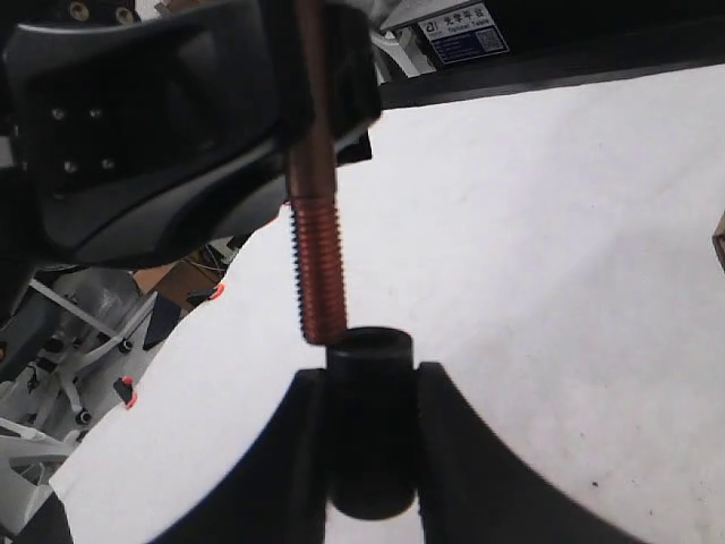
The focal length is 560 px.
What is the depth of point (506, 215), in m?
0.458
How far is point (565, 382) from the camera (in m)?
0.326
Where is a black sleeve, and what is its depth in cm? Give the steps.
Location: (368, 435)
Endpoints: (368, 326), (376, 519)
Span in pixels = √((376 - 368)² + (519 - 326)²) = 193 px
Real span ≈ 3.6 cm
Depth = focal length × real span / span in pixels = 560 × 3.6 / 193 = 10.4 cm
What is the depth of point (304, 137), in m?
0.098
